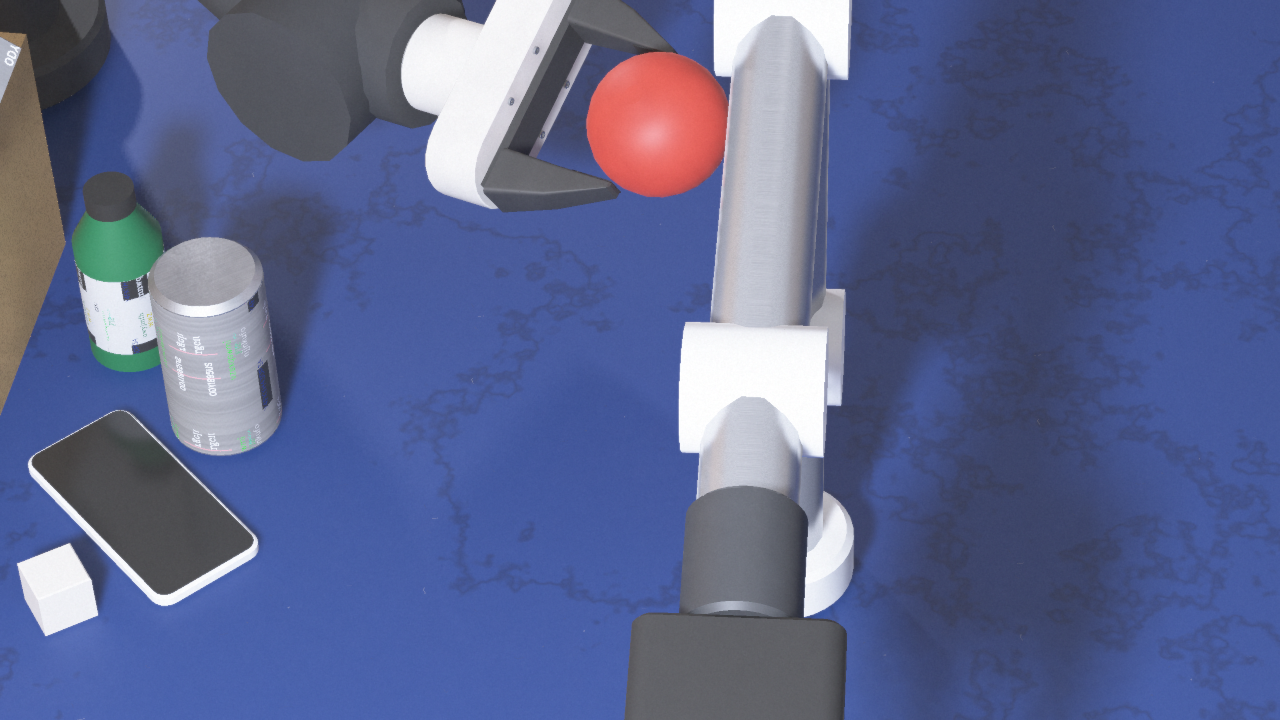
Any idea how far the block at (57, 589) is from the phone at (143, 507)? I need it in metres. A rough figure will do. -> 0.1
How far does the camera sit from the phone at (143, 507)? I need it in metres. A rough figure will do. -> 2.2
Estimate the camera's range to the can at (215, 345). I need it in metres. A rough figure will do. -> 2.2
What is the true 3D distance from the can at (215, 345) to the bottle at (117, 272)? I need it in metres. A rough figure will do. -> 0.1
